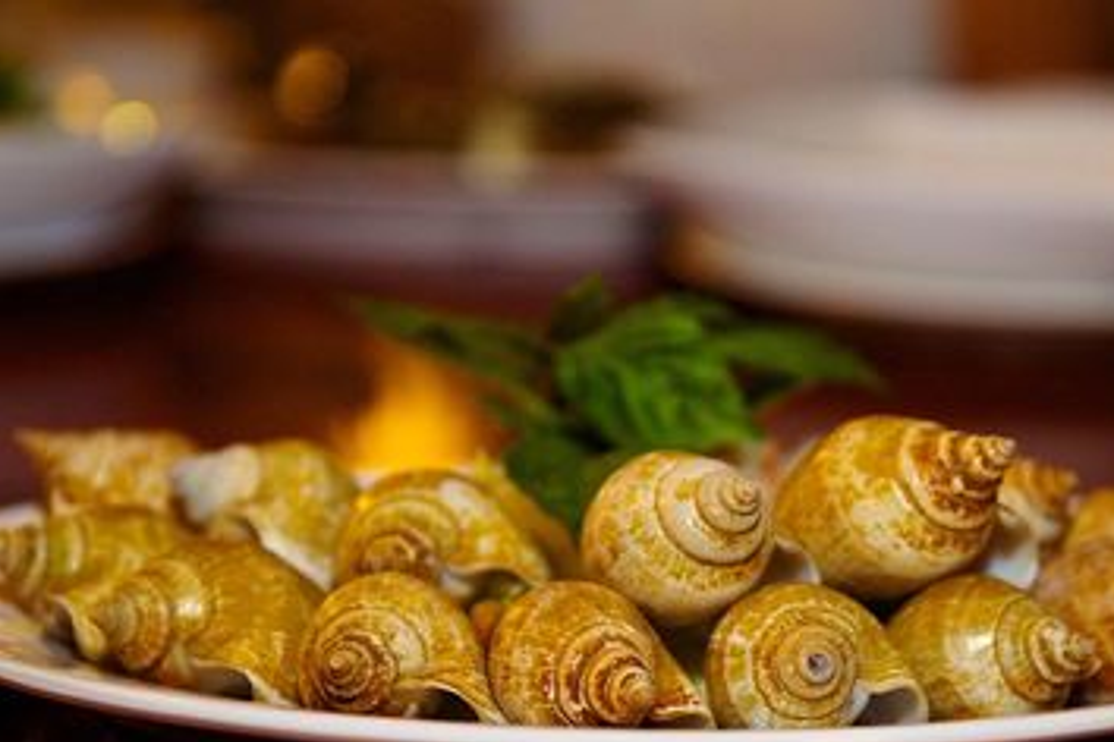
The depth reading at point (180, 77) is 192 centimeters.
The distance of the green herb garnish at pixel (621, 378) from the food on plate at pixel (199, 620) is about 11 centimeters.
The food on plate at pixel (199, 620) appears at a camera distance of 76 centimeters.
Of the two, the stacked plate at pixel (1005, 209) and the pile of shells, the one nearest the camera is the pile of shells.
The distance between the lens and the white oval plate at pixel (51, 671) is 75 centimeters.
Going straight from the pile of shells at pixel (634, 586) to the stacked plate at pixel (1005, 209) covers 60 centimeters.
